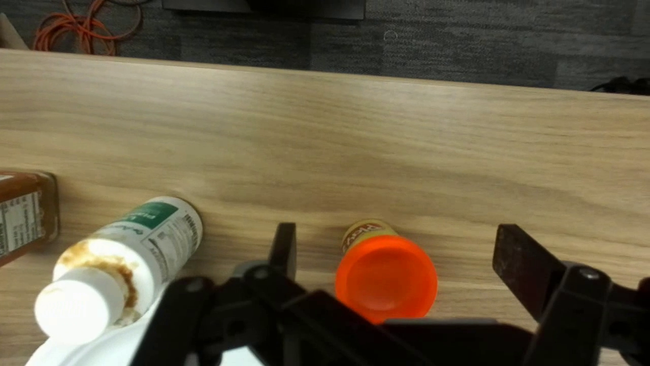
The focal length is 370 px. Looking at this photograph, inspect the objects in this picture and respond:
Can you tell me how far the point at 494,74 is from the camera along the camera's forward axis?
1.270 metres

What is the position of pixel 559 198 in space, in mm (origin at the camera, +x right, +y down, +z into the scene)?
(147, 8, 235)

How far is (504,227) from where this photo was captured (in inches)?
5.98

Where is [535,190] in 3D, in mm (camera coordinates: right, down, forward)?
(131, 3, 234)

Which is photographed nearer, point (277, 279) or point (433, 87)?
point (277, 279)

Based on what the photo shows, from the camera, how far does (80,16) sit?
118.9cm

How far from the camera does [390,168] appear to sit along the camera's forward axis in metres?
0.227

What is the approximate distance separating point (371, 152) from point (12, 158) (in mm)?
210

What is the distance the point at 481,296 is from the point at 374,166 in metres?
0.115

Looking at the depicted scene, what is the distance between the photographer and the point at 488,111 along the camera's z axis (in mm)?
222

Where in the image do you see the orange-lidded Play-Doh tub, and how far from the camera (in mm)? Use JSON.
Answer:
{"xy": [386, 280], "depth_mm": 185}

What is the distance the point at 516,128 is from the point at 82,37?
4.608 feet

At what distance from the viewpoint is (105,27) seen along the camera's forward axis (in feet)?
3.936

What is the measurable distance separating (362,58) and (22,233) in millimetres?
1179

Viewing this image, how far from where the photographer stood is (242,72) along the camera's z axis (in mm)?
212

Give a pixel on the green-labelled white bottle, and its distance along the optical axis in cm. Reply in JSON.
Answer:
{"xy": [135, 257], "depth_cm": 15.5}

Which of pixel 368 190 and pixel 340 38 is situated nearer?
pixel 368 190

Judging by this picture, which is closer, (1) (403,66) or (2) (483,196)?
(2) (483,196)

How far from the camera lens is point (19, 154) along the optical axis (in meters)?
0.217
